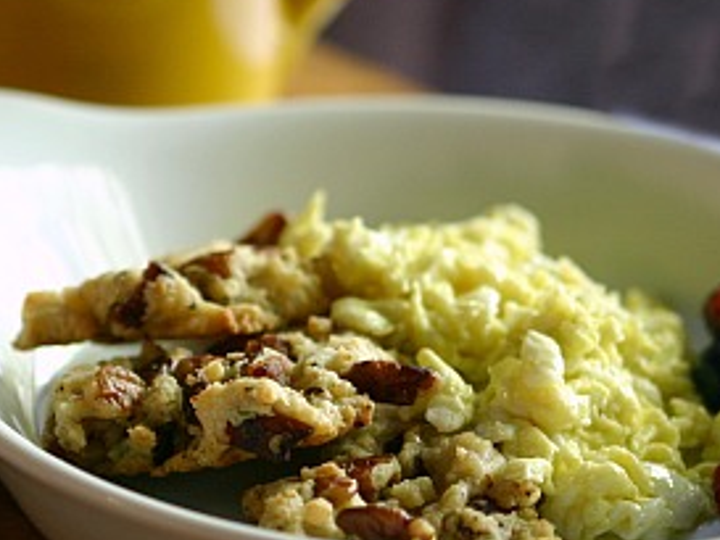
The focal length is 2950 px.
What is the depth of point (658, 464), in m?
0.565
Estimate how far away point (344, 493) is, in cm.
53.3
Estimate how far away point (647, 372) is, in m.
0.592
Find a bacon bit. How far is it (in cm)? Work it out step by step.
Position in the image: (391, 380)
Endpoints: (344, 375), (433, 383)
Span in pixels = √((433 − 344)² + (383 − 375)²) = 89 px
Physical span ≈ 1.7 cm
Distance from the camera = focal length × physical span / span in pixels = 2950 × 1.7 / 89 = 56.3 cm
